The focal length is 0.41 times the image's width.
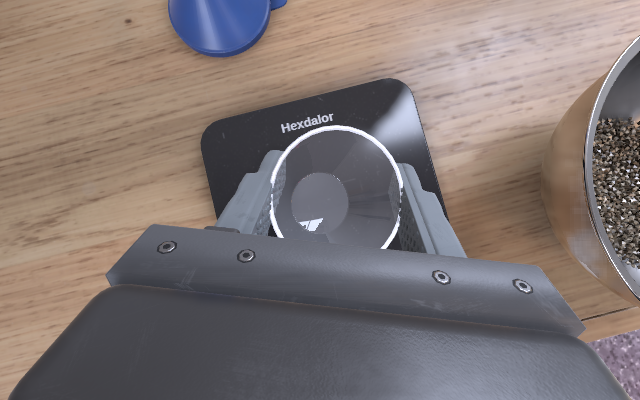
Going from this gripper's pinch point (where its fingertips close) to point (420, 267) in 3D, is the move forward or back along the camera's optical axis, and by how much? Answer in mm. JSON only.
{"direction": "back", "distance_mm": 89}

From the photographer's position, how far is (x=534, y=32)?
0.24 metres

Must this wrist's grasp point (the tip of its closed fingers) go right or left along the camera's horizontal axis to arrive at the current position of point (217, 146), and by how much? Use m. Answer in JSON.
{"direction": "left", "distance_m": 0.089}

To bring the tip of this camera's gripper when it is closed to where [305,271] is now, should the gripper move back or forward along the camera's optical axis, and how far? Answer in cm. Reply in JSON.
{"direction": "back", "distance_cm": 9.4}

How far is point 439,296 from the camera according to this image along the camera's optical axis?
0.07 metres

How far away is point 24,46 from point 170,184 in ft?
0.57

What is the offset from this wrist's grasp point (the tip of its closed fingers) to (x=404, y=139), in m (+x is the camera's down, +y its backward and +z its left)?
(-0.030, -0.049, -0.054)

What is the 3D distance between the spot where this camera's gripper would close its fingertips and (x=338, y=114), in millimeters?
71

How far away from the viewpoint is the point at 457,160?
229 mm

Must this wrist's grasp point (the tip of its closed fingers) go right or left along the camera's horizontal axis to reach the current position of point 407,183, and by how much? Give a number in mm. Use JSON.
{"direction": "right", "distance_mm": 32}

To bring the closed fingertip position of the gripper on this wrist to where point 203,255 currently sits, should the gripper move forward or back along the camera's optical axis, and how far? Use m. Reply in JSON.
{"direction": "back", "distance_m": 0.092}

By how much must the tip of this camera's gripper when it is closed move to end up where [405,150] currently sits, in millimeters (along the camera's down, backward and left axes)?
(-21, -49, -54)

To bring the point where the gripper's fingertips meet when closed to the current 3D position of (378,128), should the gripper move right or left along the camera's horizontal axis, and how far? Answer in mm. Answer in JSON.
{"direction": "right", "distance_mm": 34}

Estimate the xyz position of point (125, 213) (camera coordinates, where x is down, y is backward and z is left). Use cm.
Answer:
(1.1, -22.7, 15.9)

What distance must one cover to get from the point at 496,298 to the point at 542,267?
20.9 cm

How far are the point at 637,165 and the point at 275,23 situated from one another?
12.11 inches

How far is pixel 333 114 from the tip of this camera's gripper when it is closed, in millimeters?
71

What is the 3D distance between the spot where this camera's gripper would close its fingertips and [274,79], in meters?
0.12

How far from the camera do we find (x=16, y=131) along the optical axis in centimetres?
23.2

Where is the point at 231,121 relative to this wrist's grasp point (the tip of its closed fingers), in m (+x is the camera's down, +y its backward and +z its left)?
(-0.044, -0.051, 0.079)
